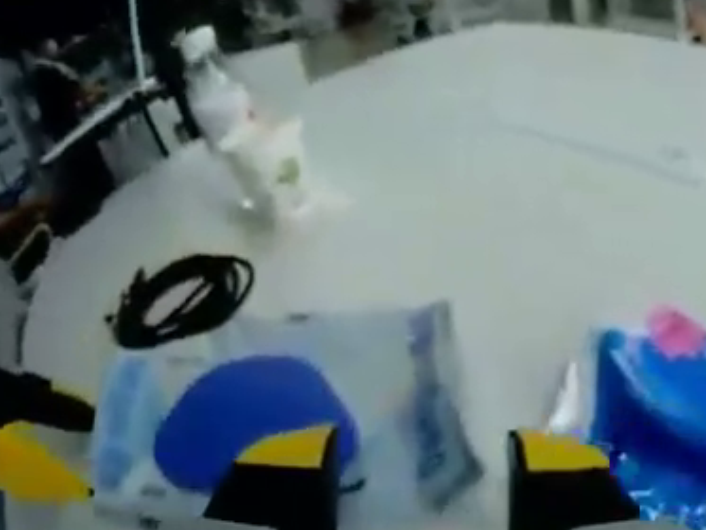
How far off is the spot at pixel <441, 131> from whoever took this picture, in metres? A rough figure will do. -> 0.39 metres
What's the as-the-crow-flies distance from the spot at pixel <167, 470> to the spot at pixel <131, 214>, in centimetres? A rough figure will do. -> 45 centimetres
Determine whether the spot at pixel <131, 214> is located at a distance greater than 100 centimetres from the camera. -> no
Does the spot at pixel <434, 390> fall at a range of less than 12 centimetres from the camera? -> no
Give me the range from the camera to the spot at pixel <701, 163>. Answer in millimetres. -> 223 millimetres
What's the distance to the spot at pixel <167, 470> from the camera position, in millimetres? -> 166 millimetres
